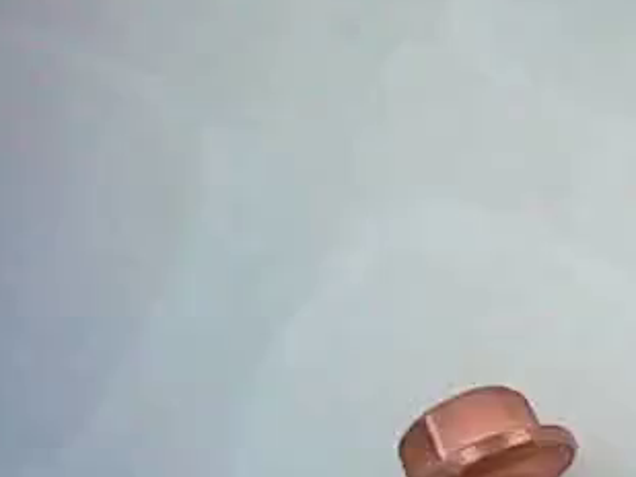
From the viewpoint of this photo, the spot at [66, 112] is 24.0cm away.
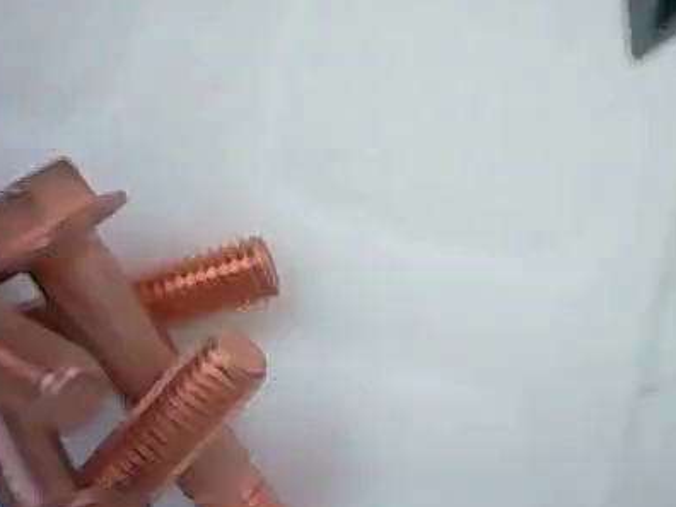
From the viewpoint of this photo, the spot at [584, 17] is 18.4cm away.
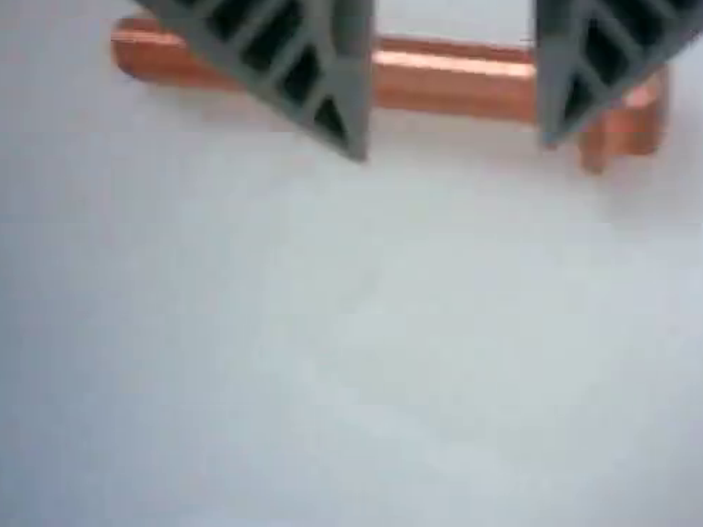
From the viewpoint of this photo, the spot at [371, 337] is 21.2cm away.
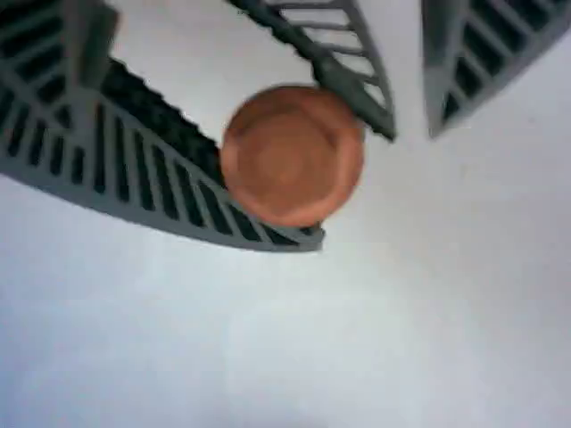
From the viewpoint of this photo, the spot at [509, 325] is 25.9cm away.
